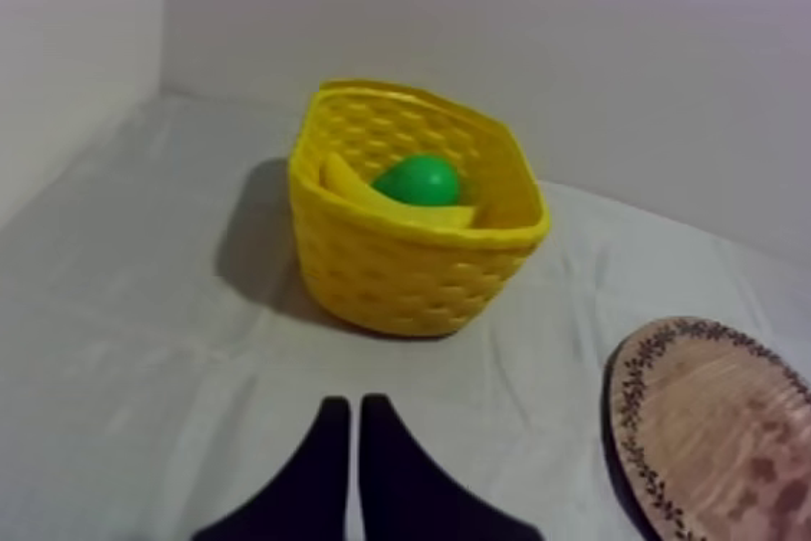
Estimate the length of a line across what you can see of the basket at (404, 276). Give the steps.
Physical size ≈ 17.3 cm
Edges: (289, 171), (525, 257)
Size in the image = √((525 − 289)² + (257 − 171)²) = 251 px
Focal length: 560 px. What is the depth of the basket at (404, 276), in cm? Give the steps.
Depth = focal length × physical size / size in the image = 560 × 17.3 / 251 = 38.6 cm
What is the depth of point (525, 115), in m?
0.654
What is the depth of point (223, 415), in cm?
34.8
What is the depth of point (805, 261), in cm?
64.7
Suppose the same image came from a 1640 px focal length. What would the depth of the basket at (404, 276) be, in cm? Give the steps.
Depth = focal length × physical size / size in the image = 1640 × 17.3 / 251 = 113.0 cm
